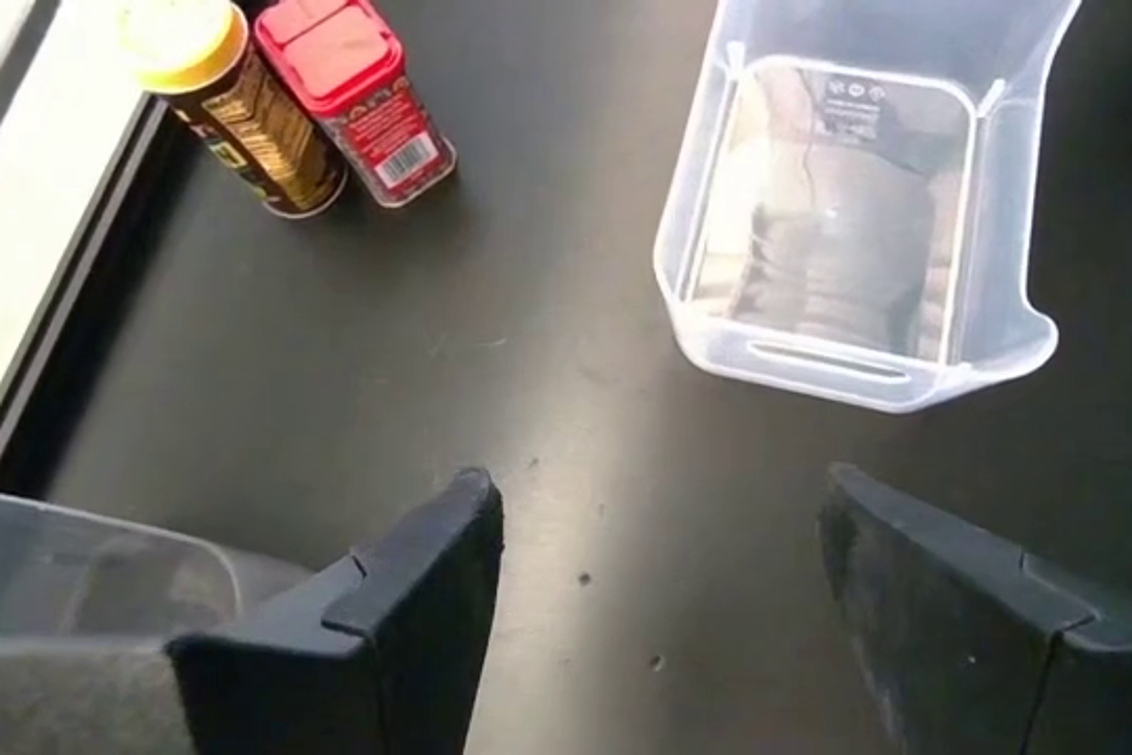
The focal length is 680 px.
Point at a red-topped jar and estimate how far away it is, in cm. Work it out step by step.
Position in the image: (330, 45)
Edge pixels: (319, 121), (404, 55)
Apparent size = √((404 - 319)² + (121 - 55)²) = 108 px
Real size ≈ 4.5 cm
Depth = focal length · real size / apparent size = 680 · 4.5 / 108 = 28.3 cm
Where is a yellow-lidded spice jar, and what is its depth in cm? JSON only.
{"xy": [196, 61], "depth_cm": 26.0}
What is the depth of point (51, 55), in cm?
39.7
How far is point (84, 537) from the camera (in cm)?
31.2
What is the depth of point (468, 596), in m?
0.083
